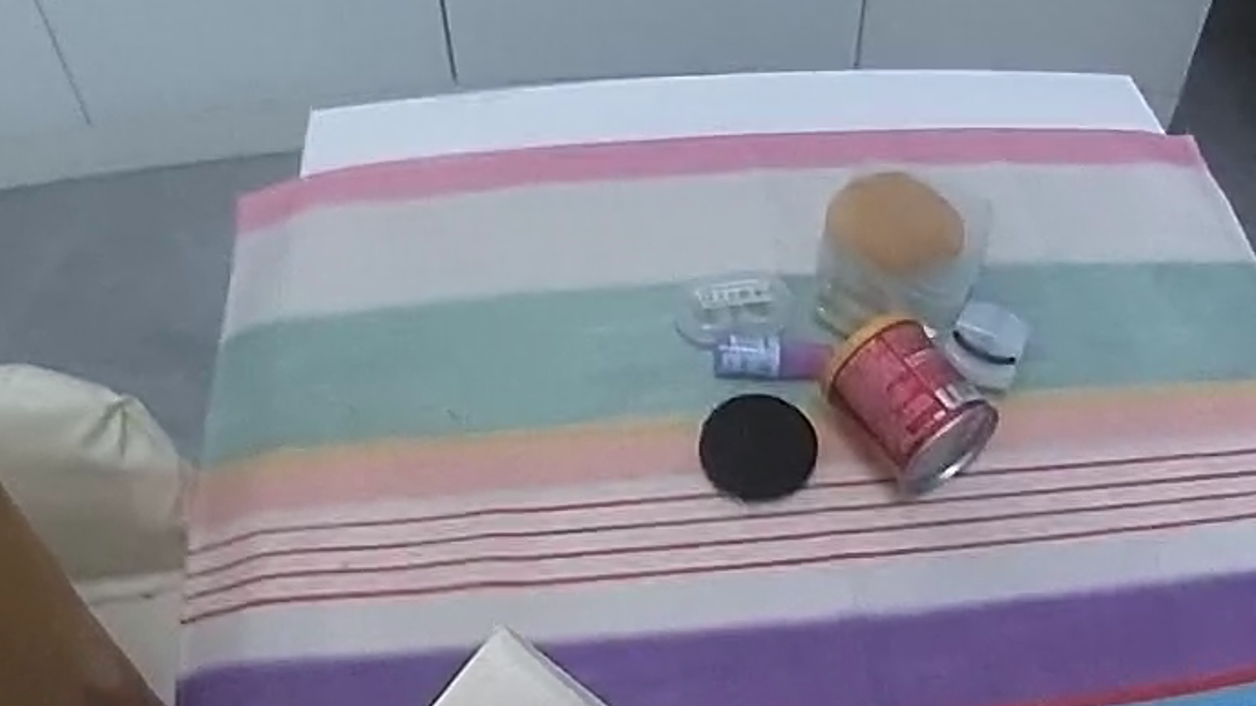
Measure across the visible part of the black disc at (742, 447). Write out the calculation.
True span ≈ 5.5 cm
Edges: (698, 447), (818, 447)
Span in the image = 818 - 698 = 120 px
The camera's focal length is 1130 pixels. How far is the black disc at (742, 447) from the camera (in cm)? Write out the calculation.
Distance = focal length × true span / span in the image = 1130 × 5.5 / 120 = 51.8 cm
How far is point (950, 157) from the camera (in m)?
0.607
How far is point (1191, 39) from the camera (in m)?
1.119
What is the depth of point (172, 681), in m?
0.500
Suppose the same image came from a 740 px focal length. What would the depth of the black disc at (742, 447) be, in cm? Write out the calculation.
Distance = focal length × true span / span in the image = 740 × 5.5 / 120 = 33.9 cm
